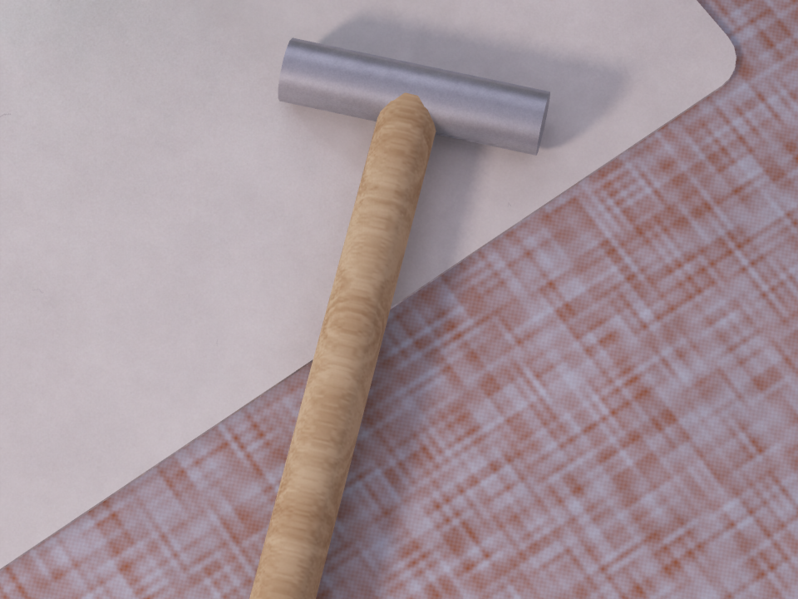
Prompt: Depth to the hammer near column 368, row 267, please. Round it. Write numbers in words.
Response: one hundred twelve centimetres

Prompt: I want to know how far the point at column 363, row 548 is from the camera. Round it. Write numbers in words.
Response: one hundred ten centimetres

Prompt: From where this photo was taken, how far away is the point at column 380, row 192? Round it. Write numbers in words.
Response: one hundred thirteen centimetres

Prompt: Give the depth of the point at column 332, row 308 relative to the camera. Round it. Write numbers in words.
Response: one hundred twelve centimetres

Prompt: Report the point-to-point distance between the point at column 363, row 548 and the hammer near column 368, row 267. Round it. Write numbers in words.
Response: eleven centimetres

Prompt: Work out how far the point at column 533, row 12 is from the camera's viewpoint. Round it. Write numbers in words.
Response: one hundred nineteen centimetres

